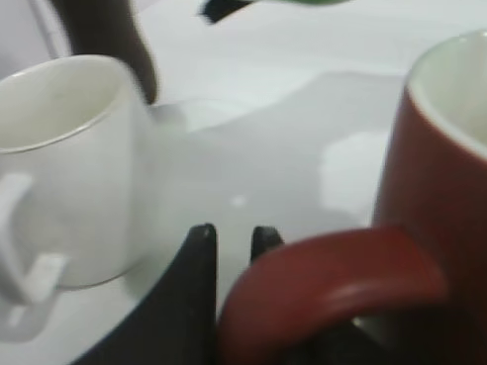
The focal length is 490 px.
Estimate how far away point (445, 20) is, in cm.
39.3
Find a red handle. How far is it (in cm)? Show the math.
Position in the image: (331, 281)
Opposite edges: (217, 335), (423, 247)
Size in the image = sqrt((423 - 217)^2 + (335 - 247)^2) = 224 px
Real size ≈ 3.4 cm
Depth = focal length * real size / size in the image = 490 * 3.4 / 224 = 7.4 cm
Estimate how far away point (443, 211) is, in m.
0.067
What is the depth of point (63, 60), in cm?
24.9
